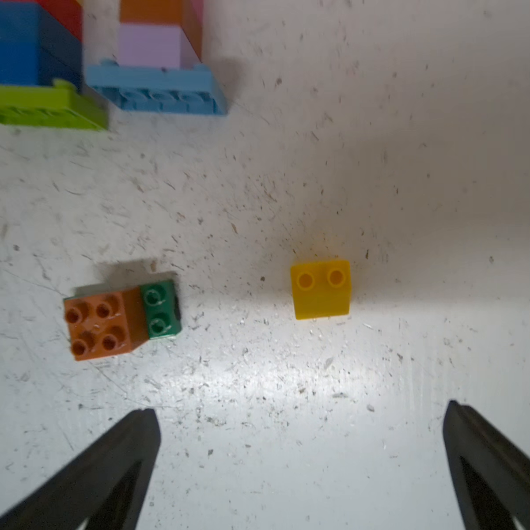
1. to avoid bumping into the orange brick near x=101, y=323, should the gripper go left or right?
right
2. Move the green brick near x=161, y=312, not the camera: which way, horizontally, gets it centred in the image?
right
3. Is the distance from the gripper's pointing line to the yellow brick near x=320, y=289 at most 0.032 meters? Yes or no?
yes
